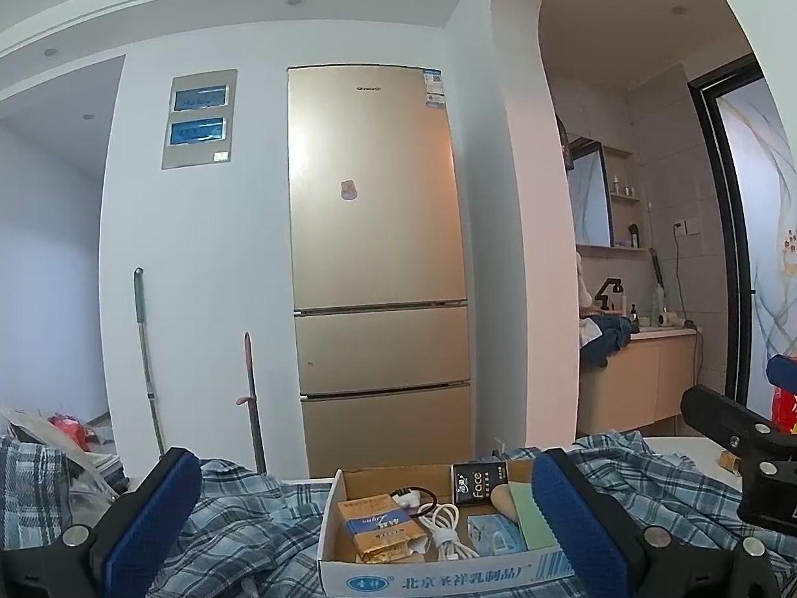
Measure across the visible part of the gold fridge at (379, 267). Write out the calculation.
Real size: about 51.1 cm
Edge pixels: (293, 272), (463, 263)
Size in pixels = sqrt((463 - 293)^2 + (272 - 263)^2) = 170 px
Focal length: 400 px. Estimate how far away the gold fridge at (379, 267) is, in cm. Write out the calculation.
Distance = focal length * real size / size in pixels = 400 * 51.1 / 170 = 120.2 cm
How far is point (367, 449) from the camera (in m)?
1.171
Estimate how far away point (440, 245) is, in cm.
117.1
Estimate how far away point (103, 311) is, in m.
1.503
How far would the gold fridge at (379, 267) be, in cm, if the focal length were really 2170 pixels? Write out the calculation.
Distance = focal length * real size / size in pixels = 2170 * 51.1 / 170 = 652.3 cm
